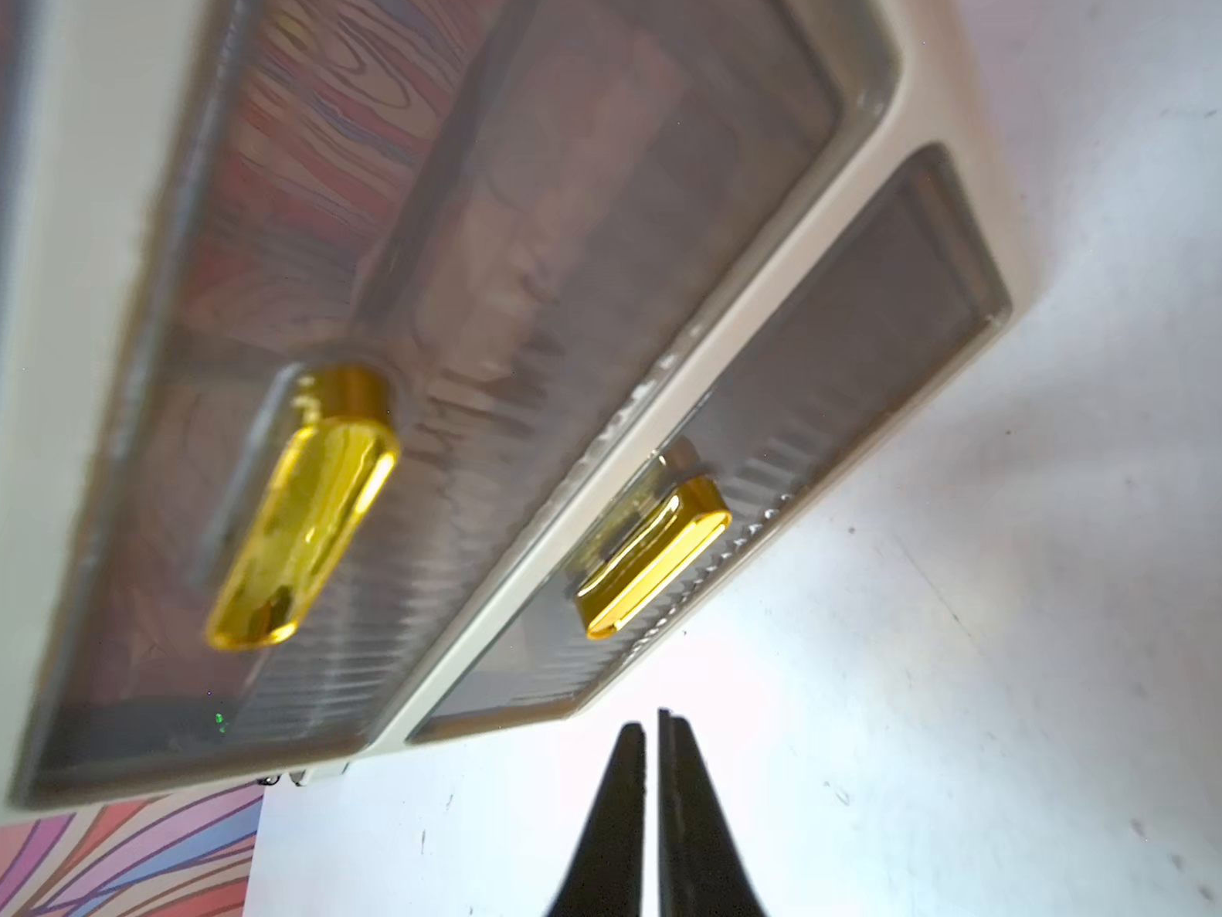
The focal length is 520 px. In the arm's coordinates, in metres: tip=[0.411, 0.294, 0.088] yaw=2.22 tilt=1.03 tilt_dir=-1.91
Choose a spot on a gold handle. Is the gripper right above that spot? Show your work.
Gold handle: at (686, 522)
Where the gripper would land: (843, 715)
Gap right in the picture ≈ -0.005 m
Gap up in the picture ≈ 0.041 m
Picture right, in the arm's axes = (cos(yaw), sin(yaw)) = (cos(2.22), sin(2.22)) = (-0.605, 0.797)
Picture up, in the arm's axes = (-sin(yaw), cos(yaw)) = (-0.797, -0.605)
Move = gap right × picture right + gap up × picture up = -0.005 × (-0.605, 0.797) + 0.041 × (-0.797, -0.605) = (-0.030, -0.029) m
Target = tip + move = (0.411, 0.294) + (-0.030, -0.029) = (0.381, 0.265) m
Length of the move = √((-0.030)² + (-0.029)²) = 0.042 m
Lined up (within 0.02 m)? 0.042 ≥ 0.02, so no
